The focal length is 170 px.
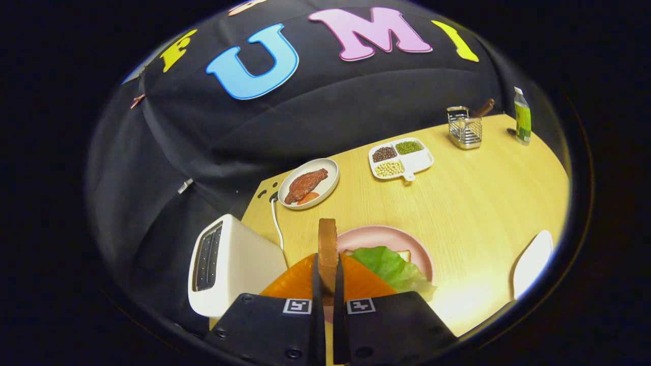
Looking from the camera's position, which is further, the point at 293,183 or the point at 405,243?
the point at 293,183

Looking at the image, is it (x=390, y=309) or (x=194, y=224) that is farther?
(x=194, y=224)

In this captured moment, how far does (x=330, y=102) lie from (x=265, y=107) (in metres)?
0.225

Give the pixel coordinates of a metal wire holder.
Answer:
(465, 128)

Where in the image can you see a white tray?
[533, 264]

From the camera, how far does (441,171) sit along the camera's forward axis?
32.5cm

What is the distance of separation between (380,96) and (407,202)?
1.286 ft

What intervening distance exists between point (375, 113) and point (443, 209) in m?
0.407

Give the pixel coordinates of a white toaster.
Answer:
[229, 264]

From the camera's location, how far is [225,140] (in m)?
0.565

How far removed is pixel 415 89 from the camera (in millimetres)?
403

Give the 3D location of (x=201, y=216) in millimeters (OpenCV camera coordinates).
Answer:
(-662, 160, 658)

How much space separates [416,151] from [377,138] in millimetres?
204

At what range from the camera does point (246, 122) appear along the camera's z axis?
20.30 inches

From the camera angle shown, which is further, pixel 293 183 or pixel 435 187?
pixel 293 183

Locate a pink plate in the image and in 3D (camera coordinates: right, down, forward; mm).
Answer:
[402,241], at (116, 97, 241)

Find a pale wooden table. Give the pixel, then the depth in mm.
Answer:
(473, 203), 231 mm

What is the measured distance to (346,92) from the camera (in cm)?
43.7

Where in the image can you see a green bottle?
[522, 117]

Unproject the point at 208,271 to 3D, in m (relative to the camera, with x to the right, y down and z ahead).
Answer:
(-0.171, 0.132, 0.159)

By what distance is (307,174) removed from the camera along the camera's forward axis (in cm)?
51.0

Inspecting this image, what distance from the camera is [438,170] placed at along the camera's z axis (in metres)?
0.333

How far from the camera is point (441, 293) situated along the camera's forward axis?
0.507ft
